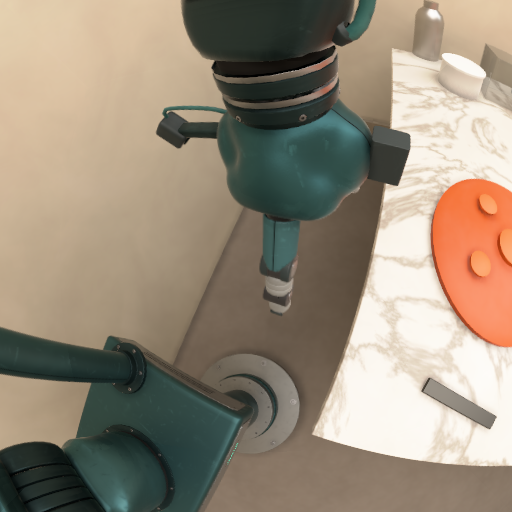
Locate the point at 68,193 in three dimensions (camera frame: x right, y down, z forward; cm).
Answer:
(-47.3, -15.8, 49.4)

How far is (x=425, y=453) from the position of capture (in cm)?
24.2

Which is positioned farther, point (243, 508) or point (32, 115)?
point (243, 508)

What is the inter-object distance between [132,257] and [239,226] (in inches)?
27.93

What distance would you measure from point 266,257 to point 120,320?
80.1 centimetres

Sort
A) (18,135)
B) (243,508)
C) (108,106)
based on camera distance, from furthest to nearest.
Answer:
1. (243,508)
2. (108,106)
3. (18,135)

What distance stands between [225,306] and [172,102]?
0.932 m

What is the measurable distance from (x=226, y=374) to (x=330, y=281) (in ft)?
2.111

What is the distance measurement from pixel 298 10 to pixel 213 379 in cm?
119.3

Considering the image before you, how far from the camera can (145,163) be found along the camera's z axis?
70.3cm

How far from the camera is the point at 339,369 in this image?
34.2cm

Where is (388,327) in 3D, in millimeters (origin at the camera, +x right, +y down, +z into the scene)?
(209, 113, 346)

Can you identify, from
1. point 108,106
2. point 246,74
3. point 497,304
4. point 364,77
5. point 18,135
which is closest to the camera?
point 246,74

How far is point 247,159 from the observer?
0.390 ft

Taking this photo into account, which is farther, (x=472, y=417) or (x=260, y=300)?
(x=260, y=300)

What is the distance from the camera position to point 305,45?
0.061 m

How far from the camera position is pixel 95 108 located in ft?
1.553

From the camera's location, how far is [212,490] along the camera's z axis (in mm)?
269

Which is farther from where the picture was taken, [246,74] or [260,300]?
[260,300]

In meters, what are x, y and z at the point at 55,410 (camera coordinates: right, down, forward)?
(-0.659, 0.508, 0.520)

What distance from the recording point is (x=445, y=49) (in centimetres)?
66.3

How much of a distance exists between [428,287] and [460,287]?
0.059m

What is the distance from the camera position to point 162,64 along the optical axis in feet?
1.952
